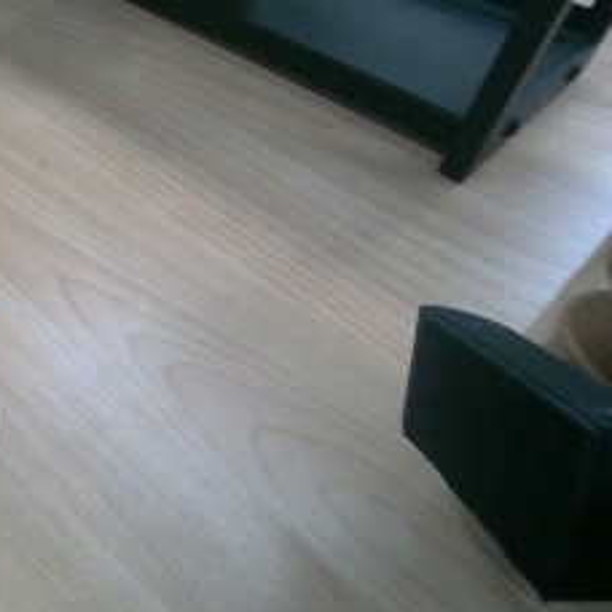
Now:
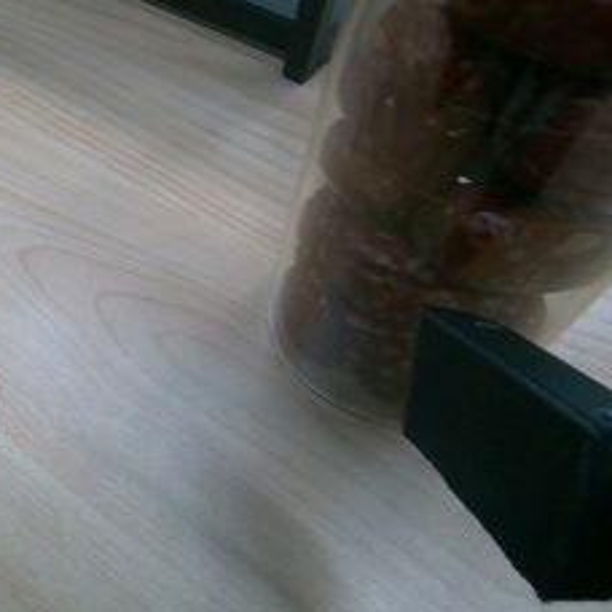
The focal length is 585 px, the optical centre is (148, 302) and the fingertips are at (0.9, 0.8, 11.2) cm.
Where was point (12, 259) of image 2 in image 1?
[156, 375]
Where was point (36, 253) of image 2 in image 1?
[183, 371]
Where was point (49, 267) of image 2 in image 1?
[198, 388]
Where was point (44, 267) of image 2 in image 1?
[192, 388]
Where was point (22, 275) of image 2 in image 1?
[168, 395]
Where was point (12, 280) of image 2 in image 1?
[157, 401]
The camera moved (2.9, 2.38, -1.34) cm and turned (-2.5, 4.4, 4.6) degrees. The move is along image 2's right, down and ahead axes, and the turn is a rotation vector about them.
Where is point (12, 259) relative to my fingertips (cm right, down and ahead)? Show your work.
In image 1: (156, 375)
Lens distortion: small
Without the rotation = (156, 375) rotated by (2.5, -4.4, -4.6) degrees = (116, 350)
Disparity in x = 116 - 12 = 104 px
Pixels from centre = 116 - 148 = -32 px
Depth = (focal length · move right - pixels from centre · move ahead) / disparity = (585 · 2.9 - (-32) · (-1.34)) / 104 = (1696.5 - 42.88) / 104 = 1653.62 / 104 = 15.9 cm
Right of the camera = (x - centre x) · depth / focal length = (12 - 148) · 15.9 / 585 = -3.7 cm
Down from the camera = (y - centre y) · depth / focal length = (259 - 302) · 15.9 / 585 = -1.2 cm
From the fingertips = (right, down, depth) - fingertips = (-3.7, -1.2, 15.9) - (0.9, 0.8, 11.2) = (-4.6, -2.0, 4.7) cm
Would the fingertips close on that exact spot? no
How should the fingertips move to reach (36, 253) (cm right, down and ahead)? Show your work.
In image 1: (183, 371)
Lens distortion: small
Without the rotation = (183, 371) rotated by (2.5, -4.4, -4.6) degrees = (142, 344)
Disparity in x = 142 - 36 = 106 px
Pixels from centre = 142 - 148 = -6 px
Depth = (focal length · move right - pixels from centre · move ahead) / disparity = (585 · 2.9 - (-6) · (-1.34)) / 106 = (1696.5 - 8.04) / 106 = 1688.46 / 106 = 15.9 cm
Right of the camera = (x - centre x) · depth / focal length = (36 - 148) · 15.9 / 585 = -3.0 cm
Down from the camera = (y - centre y) · depth / focal length = (253 - 302) · 15.9 / 585 = -1.3 cm
From the fingertips = (right, down, depth) - fingertips = (-3.0, -1.3, 15.9) - (0.9, 0.8, 11.2) = (-3.9, -2.1, 4.7) cm
Would the fingertips close on that exact spot? no
